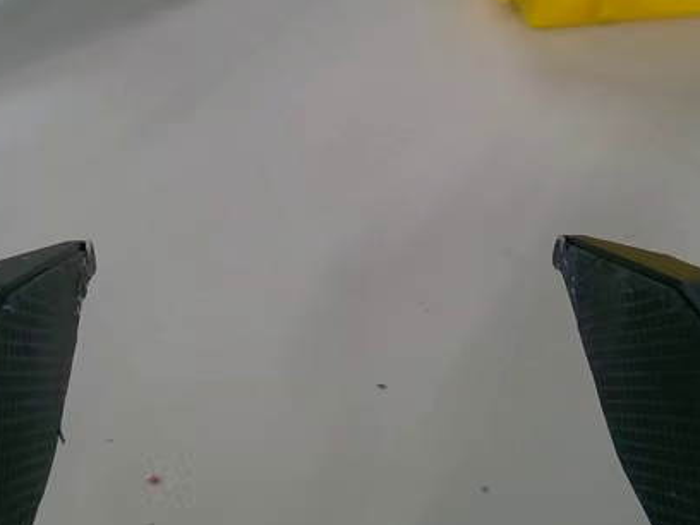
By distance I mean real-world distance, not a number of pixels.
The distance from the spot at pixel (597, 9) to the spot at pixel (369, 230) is 14.8 cm.
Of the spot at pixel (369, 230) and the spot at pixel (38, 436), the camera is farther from the spot at pixel (369, 230).
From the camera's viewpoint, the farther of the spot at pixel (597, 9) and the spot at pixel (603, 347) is the spot at pixel (597, 9).
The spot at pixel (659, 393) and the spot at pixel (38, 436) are 7.3 cm apart.
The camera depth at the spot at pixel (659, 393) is 8.1 cm.
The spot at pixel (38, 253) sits 9.3 cm from the camera.
